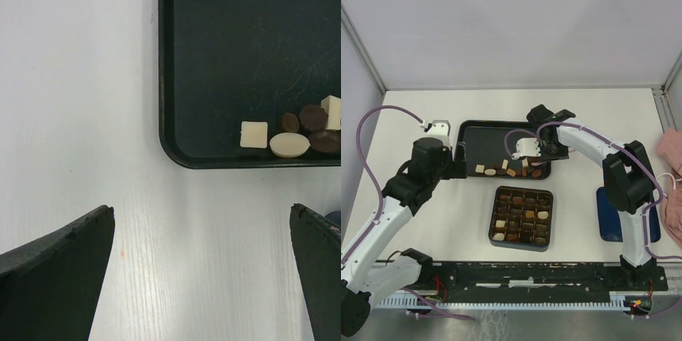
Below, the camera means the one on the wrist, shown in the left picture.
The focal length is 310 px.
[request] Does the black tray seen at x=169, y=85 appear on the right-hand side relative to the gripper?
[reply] no
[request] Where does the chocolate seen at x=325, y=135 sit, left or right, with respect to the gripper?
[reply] right
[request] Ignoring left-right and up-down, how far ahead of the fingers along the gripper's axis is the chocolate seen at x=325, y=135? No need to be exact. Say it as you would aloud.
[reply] fifteen centimetres
